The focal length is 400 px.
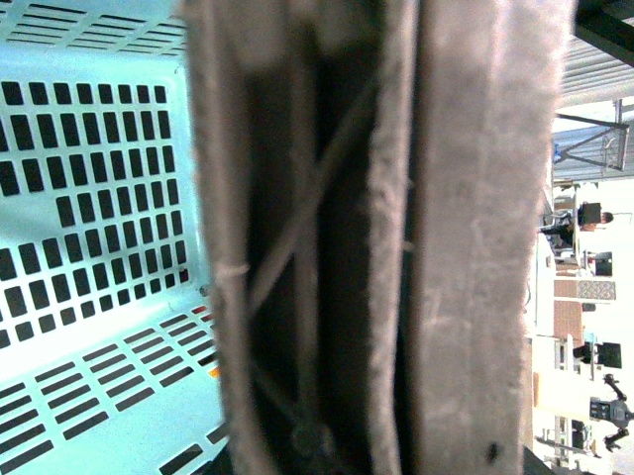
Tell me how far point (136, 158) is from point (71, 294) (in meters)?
0.110

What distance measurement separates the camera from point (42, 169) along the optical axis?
25.3cm

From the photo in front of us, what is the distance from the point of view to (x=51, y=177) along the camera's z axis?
258 mm

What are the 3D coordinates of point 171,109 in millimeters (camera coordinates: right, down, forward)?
(-112, -103, 304)

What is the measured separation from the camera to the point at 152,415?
0.793 feet

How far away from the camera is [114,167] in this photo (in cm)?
28.5

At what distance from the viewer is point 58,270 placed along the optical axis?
276mm

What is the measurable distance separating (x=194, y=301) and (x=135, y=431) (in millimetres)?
141

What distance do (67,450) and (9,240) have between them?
0.134 metres

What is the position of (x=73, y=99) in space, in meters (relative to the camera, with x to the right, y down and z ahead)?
(-0.157, -0.093, 0.254)

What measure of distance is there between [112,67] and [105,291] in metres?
0.163

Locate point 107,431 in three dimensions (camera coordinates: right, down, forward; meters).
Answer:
(-0.123, 0.112, 0.231)

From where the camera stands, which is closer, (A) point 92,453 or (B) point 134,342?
(A) point 92,453

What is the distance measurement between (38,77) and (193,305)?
20.3 centimetres

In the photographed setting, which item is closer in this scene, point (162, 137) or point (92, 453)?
point (92, 453)

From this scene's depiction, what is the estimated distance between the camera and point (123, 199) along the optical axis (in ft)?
0.972

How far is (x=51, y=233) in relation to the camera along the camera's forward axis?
26.6 cm

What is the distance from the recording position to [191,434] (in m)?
0.228

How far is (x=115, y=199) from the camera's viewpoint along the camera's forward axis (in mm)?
292

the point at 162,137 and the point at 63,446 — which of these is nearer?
the point at 63,446
